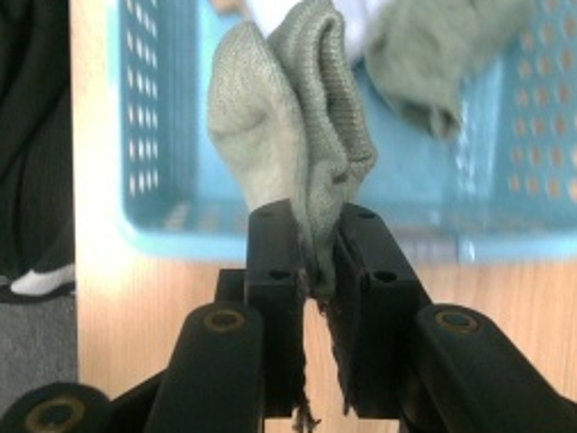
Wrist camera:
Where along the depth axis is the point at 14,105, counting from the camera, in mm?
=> around 290 millimetres
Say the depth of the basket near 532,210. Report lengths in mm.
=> around 261 millimetres
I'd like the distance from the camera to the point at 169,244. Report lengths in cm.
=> around 20.1 centimetres
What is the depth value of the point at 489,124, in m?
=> around 0.291 metres
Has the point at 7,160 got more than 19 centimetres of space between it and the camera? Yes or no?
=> yes
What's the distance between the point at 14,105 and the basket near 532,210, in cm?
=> around 29.9 centimetres
